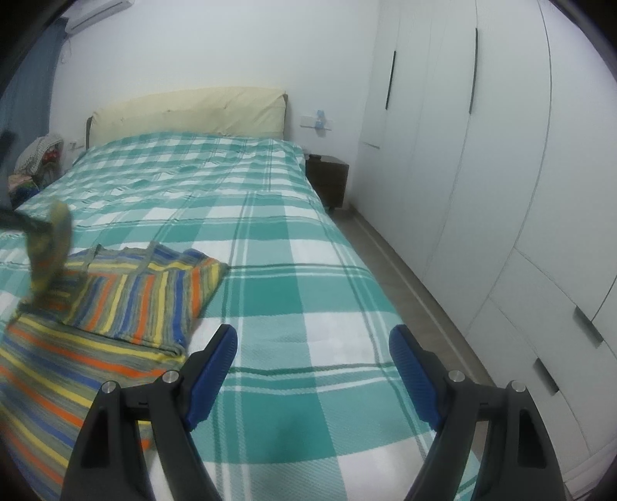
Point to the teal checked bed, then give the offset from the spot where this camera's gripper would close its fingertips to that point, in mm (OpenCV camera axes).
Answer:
[293, 278], offset (-26, -19, 205)

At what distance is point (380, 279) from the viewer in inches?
47.66

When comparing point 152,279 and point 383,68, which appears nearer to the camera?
point 152,279

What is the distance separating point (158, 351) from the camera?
0.20 meters

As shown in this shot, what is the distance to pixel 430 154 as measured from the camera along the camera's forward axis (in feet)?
3.15

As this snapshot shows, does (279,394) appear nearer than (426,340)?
Yes

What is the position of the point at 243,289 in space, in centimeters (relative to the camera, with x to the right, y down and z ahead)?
(-9.1, 3.2, 30.6)

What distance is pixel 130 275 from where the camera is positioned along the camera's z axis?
294 millimetres

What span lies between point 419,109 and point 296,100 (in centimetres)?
93.5

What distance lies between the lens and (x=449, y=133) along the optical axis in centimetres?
80.0

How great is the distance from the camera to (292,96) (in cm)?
143.8

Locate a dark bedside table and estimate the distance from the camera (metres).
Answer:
(328, 177), 1.494 metres

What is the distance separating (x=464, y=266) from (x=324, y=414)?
87.4cm

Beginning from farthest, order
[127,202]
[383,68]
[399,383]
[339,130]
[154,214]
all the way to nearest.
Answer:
[339,130], [383,68], [127,202], [154,214], [399,383]

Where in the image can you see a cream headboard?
(189, 112)

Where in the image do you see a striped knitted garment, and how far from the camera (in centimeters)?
(127, 305), 24.8 centimeters

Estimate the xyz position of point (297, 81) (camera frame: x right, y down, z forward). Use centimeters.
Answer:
(-10.8, -136.3, 137.1)

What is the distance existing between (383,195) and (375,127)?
54.3 cm

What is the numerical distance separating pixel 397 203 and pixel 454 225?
0.50 m

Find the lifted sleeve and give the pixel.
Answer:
[50,247]

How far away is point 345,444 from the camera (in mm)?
158

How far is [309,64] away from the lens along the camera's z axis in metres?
1.30
